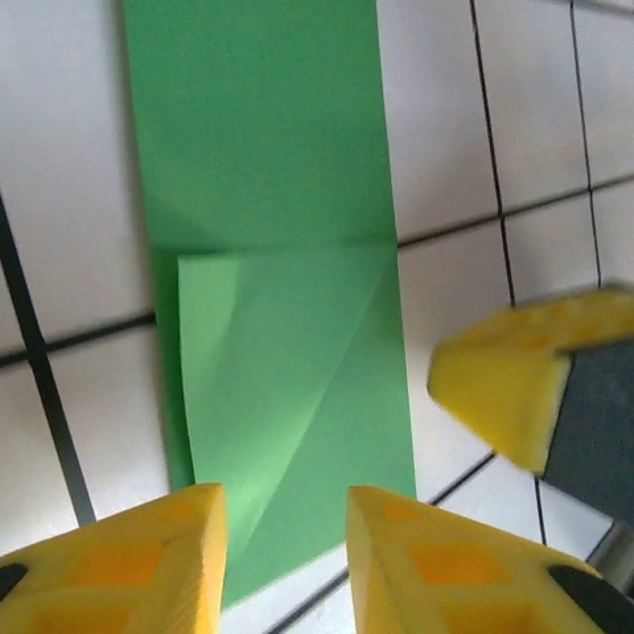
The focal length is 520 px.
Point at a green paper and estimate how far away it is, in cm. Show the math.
Location: (295, 353)
Edges: (284, 252), (309, 559)
Span in pixels = √((309 - 284)² + (559 - 252)²) = 308 px
Actual span ≈ 9.5 cm
Distance from the camera = focal length · actual span / span in pixels = 520 · 9.5 / 308 = 16.0 cm
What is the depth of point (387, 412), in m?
0.185
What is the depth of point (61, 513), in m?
0.117
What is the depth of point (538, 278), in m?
0.253
